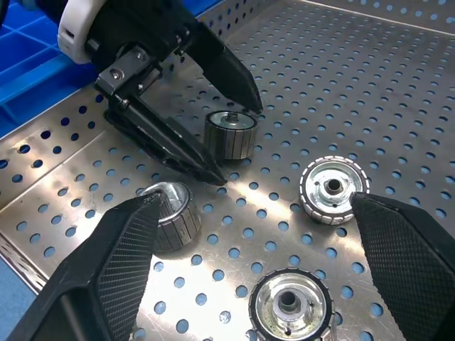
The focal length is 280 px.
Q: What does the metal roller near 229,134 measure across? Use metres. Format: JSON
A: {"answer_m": 0.035}
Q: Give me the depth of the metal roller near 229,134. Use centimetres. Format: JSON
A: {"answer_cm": 18.9}
